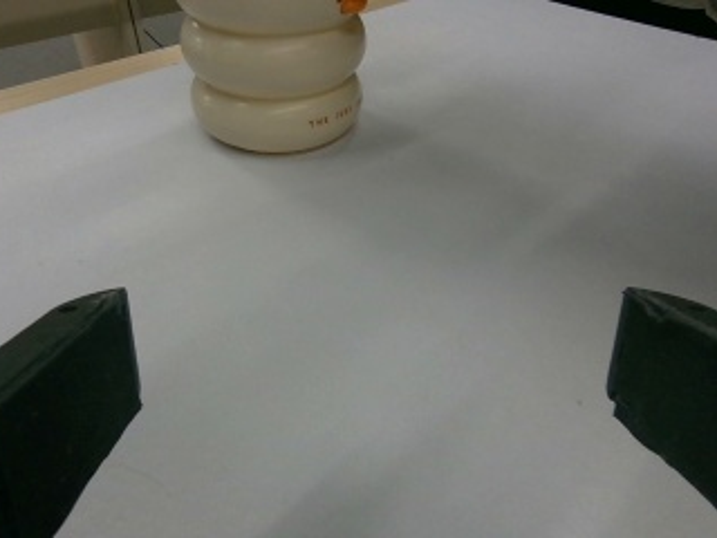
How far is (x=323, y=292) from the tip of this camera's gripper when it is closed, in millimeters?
95

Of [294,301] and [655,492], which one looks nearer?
[655,492]

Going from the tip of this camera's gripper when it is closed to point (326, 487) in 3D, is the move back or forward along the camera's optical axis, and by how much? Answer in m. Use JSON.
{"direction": "forward", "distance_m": 0.034}

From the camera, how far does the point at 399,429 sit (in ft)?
0.534

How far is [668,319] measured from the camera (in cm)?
7.9

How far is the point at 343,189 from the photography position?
0.860 feet

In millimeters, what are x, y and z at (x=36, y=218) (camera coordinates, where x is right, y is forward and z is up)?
(-158, 228, 25)

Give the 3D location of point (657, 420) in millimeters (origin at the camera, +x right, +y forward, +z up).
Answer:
(50, 83, -25)

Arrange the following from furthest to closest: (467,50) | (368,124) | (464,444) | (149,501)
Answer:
(467,50) > (368,124) > (464,444) > (149,501)

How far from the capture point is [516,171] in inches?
11.31

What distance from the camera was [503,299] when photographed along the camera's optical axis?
0.691 ft

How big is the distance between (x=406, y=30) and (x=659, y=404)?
449 millimetres

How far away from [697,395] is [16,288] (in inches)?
9.01

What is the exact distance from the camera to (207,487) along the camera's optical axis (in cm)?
14.4

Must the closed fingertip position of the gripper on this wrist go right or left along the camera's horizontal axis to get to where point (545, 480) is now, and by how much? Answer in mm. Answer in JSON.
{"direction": "right", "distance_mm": 54}

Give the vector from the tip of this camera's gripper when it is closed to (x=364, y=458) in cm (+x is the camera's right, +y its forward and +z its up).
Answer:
(-0.3, 4.2, -5.4)

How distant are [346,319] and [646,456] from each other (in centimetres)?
11.2

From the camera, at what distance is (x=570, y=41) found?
1.482 ft

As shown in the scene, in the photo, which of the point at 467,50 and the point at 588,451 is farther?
the point at 467,50

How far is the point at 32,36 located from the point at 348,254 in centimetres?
155.5

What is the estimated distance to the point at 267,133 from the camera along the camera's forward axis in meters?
0.261

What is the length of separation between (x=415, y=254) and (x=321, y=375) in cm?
7.9

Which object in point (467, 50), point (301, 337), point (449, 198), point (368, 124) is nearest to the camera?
point (301, 337)

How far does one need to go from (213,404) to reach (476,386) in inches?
3.66

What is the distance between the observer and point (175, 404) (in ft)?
0.533

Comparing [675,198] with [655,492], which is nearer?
[655,492]

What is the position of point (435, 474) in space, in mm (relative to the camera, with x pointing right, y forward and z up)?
(24, 153, -64)
